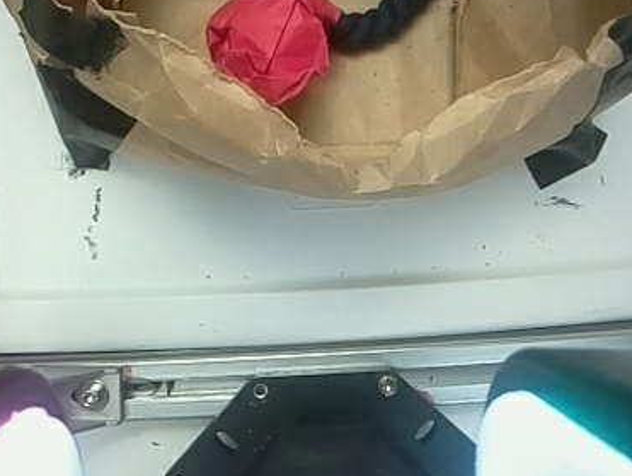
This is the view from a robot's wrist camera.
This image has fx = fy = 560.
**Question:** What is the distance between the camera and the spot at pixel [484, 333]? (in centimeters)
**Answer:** 29.4cm.

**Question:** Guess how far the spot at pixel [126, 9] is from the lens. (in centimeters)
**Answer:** 27.5cm.

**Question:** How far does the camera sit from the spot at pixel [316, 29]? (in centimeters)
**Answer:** 22.4cm.

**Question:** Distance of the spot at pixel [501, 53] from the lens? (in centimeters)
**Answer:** 28.7cm.

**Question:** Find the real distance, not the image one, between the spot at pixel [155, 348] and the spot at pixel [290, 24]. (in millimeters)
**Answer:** 169mm.

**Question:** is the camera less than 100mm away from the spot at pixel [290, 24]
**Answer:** No.

